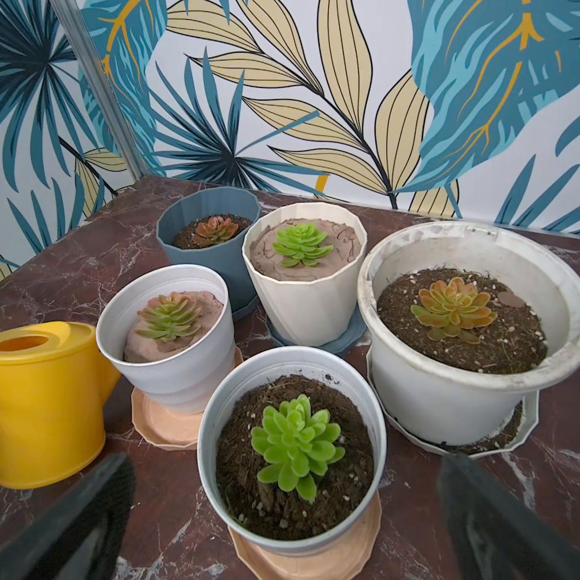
Q: Left of the end effector or right of it, where's the yellow watering can at x=45, y=375?
A: left
Q: wrist view, fingers at the soil at x=274, y=512, up or down?
A: down
Q: How far apart sideways are the gripper tips and the soil at x=274, y=512, and in what direction?
A: left 0.8 centimetres
Q: How far in the gripper's pointing direction does the green succulent at x=299, y=238 lie beyond the fingertips?
A: 27.8 centimetres
Q: camera to the soil at x=274, y=512 distance pls
A: 21.7 centimetres
Q: Would the tool's pointing direction hit within 2 centimetres of the green succulent at x=299, y=238? Yes or no?
A: no
